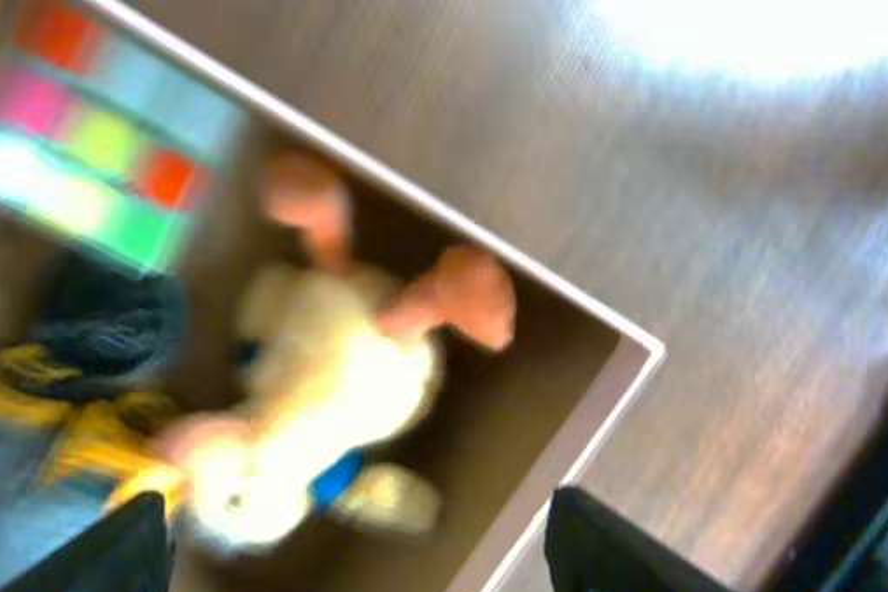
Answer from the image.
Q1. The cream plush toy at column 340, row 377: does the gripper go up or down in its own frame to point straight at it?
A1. down

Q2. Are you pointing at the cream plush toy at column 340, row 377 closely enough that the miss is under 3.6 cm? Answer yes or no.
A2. yes

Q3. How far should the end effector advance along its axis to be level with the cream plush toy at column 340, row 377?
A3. approx. 80 mm

